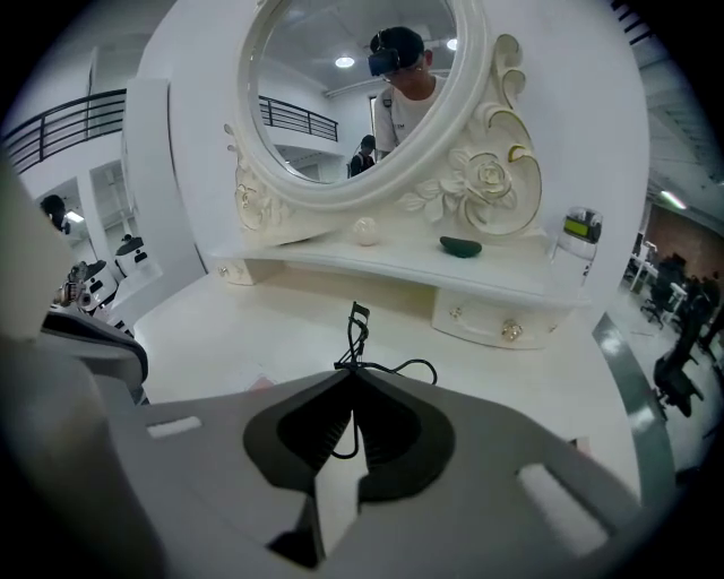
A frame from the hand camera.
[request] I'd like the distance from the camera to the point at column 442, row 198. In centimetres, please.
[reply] 22.1 cm.
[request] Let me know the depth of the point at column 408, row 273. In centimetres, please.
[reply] 17.8 cm.
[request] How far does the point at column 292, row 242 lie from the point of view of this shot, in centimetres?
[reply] 29.2 cm.
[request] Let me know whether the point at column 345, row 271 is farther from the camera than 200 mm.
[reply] Yes.
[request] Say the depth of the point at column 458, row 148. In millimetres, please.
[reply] 174 mm.
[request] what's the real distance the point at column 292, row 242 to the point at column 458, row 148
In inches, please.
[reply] 11.8 in.
